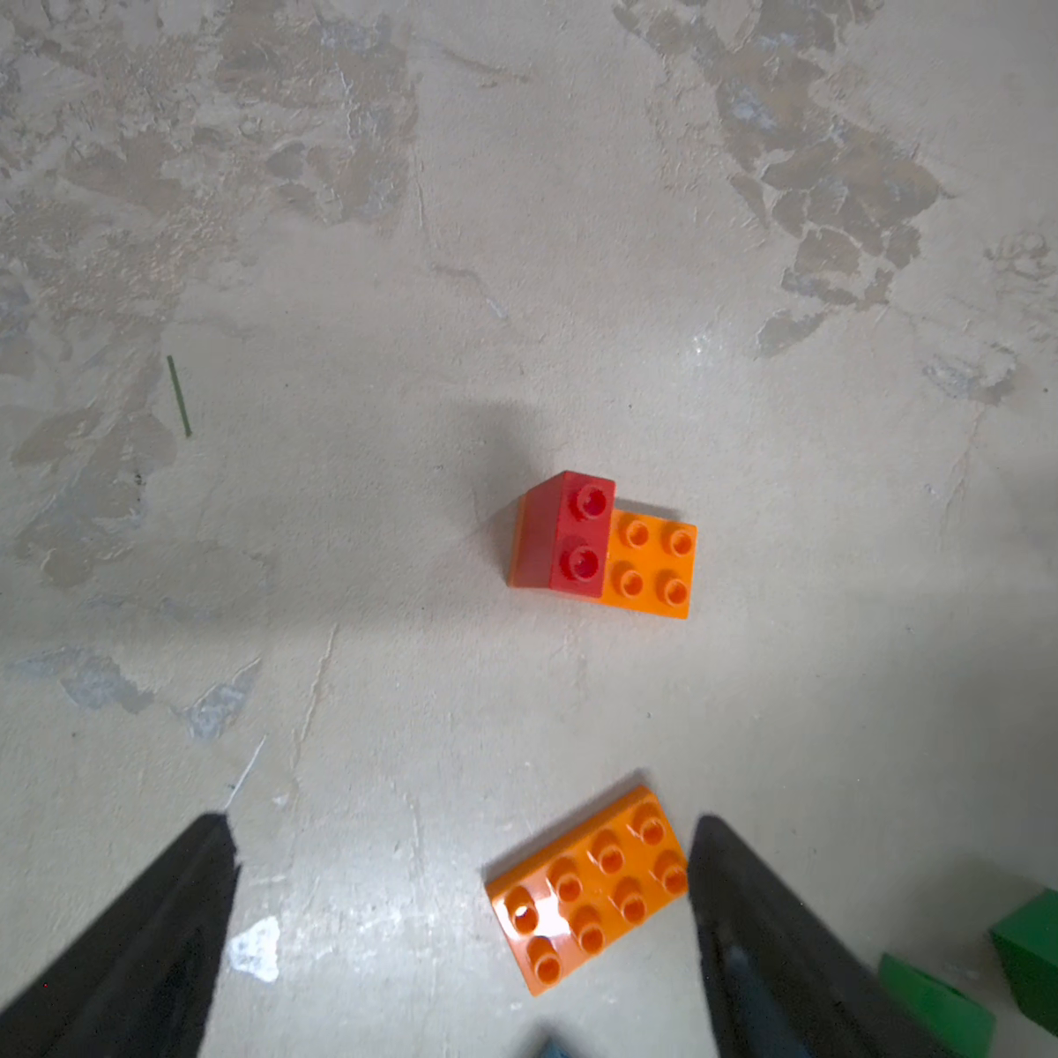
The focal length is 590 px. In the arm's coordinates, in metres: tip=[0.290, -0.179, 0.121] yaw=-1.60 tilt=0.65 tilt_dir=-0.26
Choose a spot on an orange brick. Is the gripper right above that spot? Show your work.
Orange brick: at (607, 875)
Where the gripper would land: (411, 729)
Offset right in the picture ≈ 0.062 m
Offset up in the picture ≈ -0.042 m
Picture right, in the arm's axes = (cos(yaw), sin(yaw)) = (cos(-1.60), sin(-1.60)) = (-0.029, -1.000)
Picture up, in the arm's axes = (-sin(yaw), cos(yaw)) = (1.000, -0.029)
Move = offset right * picture right + offset up * picture up = 0.062 * (-0.029, -1.000) + (-0.042) * (1.000, -0.029) = (-0.044, -0.061) m
Goal = tip + move = (0.290, -0.179) + (-0.044, -0.061) = (0.246, -0.240) m
Distance to move = sqrt((-0.044)^2 + (-0.061)^2) = 0.075 m
Lined up (within 0.02 m)? 0.075 >= 0.02, so no
